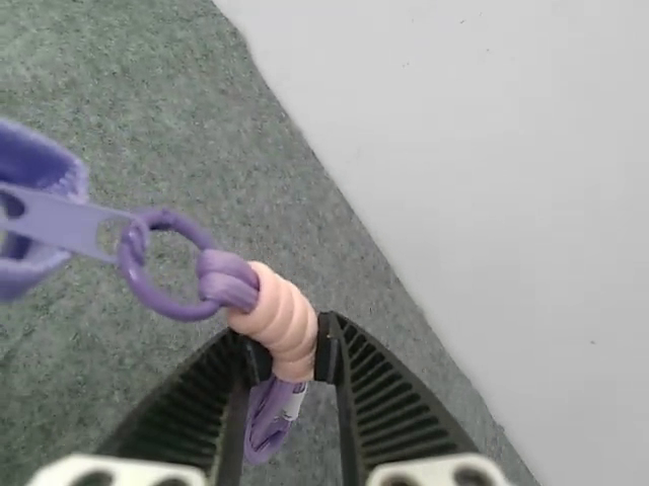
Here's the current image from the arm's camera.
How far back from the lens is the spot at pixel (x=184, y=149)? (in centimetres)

35.2 centimetres

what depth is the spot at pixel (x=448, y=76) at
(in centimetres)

33.7 centimetres

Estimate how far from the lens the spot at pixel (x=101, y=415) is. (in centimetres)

26.6 centimetres

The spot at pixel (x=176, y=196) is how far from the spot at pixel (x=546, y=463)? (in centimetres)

44.5 centimetres

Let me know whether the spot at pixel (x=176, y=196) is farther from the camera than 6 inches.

yes

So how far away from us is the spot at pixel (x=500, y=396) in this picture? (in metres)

0.470 metres

